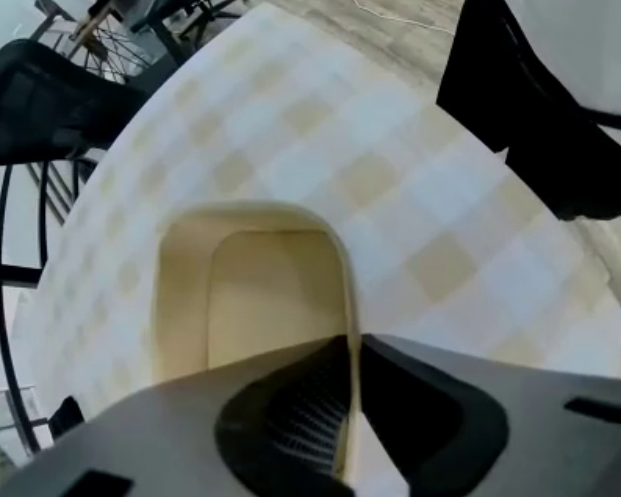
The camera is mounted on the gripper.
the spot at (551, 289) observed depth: 10.2 cm.
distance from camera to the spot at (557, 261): 10.1 cm.
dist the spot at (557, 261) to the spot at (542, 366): 6.8 cm.
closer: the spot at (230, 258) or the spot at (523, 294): The spot at (523, 294).
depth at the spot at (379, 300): 13.7 cm.
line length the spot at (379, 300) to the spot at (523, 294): 9.0 cm.
